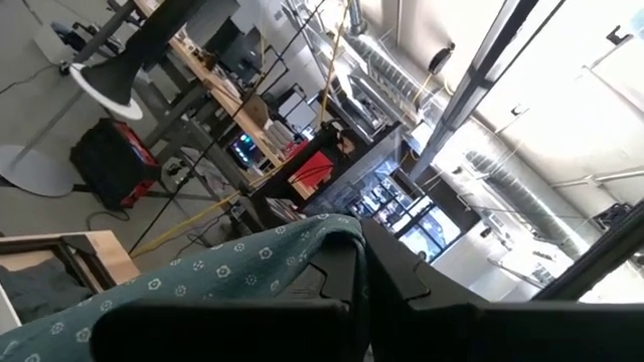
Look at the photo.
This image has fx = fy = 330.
How far into the scene is the surface at (207,176), counting from the camera?
About 254 centimeters
Guess how far the surface at (201,136) is from the lens.
About 240 centimeters
Work out whether the surface at (156,140) or the surface at (562,143) is the more distant one.
The surface at (562,143)
Let me know the depth of the surface at (169,122).
About 247 centimeters
Can you measure the surface at (156,140) to the surface at (201,136)?
About 40 centimeters
